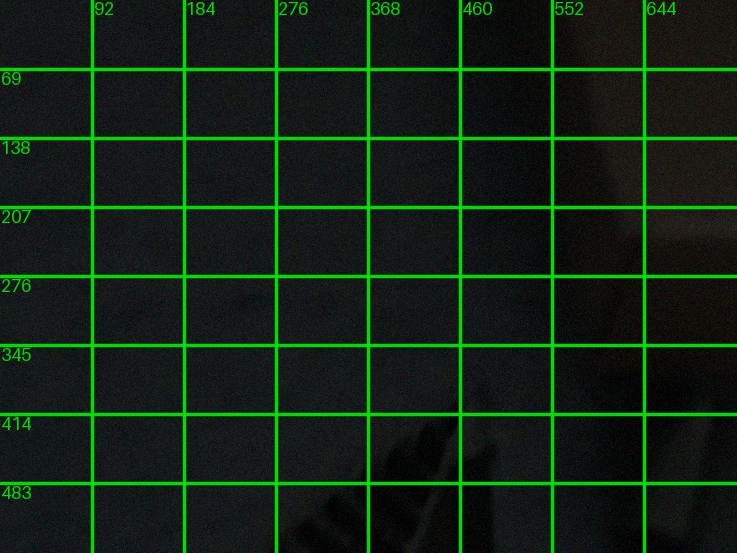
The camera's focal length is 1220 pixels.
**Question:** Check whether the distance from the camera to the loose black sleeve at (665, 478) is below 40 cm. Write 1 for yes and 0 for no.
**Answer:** 1

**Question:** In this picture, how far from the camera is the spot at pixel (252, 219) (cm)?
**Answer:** 27.6 cm.

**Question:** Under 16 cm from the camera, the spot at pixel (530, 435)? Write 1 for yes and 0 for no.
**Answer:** 0

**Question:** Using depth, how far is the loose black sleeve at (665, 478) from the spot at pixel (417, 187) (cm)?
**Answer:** 9.3 cm.

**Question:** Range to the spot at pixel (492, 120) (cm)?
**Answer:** 29.5 cm.

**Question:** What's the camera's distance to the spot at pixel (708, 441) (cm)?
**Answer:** 23.2 cm.

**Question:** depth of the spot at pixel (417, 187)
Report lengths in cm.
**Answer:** 28.2 cm.

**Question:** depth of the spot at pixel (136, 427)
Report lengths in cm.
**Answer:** 24.6 cm.

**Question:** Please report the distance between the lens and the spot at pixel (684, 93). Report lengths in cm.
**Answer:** 29.4 cm.

